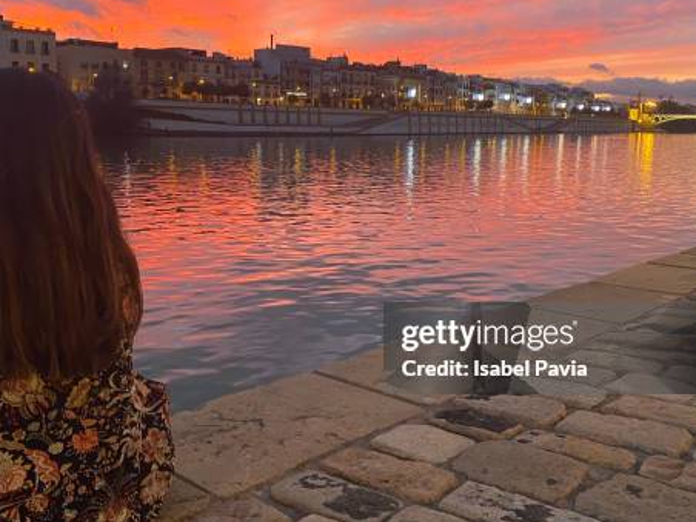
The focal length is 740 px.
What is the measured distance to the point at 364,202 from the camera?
22168 millimetres

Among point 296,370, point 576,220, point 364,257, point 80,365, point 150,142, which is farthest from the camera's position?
point 150,142

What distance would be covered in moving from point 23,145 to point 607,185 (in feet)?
99.3

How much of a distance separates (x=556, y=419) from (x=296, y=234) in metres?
11.7

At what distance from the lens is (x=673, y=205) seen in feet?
75.7

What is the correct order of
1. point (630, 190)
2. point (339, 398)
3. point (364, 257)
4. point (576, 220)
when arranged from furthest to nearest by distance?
point (630, 190)
point (576, 220)
point (364, 257)
point (339, 398)

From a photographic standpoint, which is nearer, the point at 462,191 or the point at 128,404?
the point at 128,404

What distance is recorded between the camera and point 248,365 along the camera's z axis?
7.38m

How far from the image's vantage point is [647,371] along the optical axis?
509cm

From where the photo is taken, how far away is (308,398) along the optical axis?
14.9 feet

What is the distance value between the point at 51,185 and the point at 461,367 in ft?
11.5

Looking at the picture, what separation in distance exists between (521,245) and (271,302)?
6572 mm

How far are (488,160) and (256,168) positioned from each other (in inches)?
694

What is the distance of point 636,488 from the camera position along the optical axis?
11.1ft

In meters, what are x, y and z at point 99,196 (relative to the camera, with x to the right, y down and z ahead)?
(-0.83, -0.21, 2.41)

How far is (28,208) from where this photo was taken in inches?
89.0

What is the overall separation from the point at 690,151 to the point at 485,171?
147 ft

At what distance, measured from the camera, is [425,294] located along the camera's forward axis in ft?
33.8

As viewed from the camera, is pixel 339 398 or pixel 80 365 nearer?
pixel 80 365

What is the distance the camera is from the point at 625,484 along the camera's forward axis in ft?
11.2

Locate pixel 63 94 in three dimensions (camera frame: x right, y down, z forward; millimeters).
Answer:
(-923, -540, 2329)

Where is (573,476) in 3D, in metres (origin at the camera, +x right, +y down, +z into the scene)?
(1.02, 0.98, 3.48)
